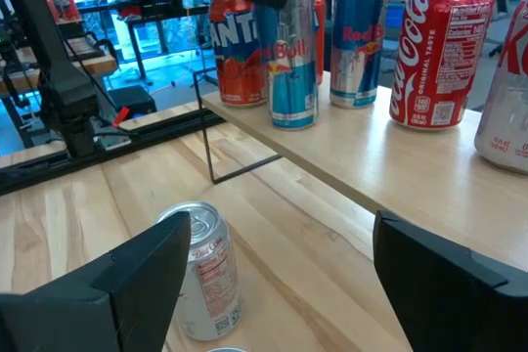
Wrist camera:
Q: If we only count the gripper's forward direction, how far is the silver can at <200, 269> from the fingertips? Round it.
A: roughly 11 cm
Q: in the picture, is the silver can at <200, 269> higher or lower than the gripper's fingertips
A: lower
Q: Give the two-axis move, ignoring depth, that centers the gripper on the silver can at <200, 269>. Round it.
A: 5 cm left / 10 cm down
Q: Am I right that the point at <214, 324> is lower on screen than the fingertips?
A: yes
